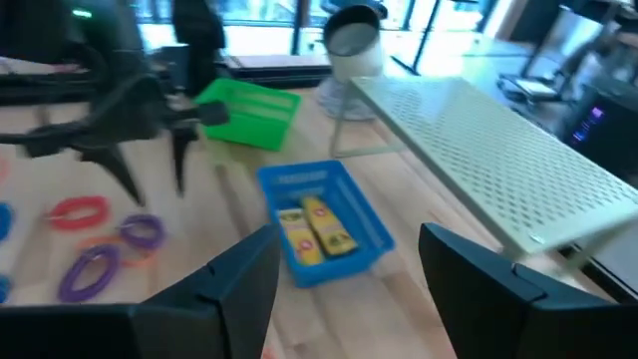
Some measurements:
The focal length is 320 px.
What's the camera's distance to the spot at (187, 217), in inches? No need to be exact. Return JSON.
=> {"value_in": 15}
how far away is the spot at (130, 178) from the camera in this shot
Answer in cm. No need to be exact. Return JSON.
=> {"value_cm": 34}
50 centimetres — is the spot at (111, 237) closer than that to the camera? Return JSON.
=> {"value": true}
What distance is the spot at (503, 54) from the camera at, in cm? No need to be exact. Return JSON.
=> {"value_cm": 386}
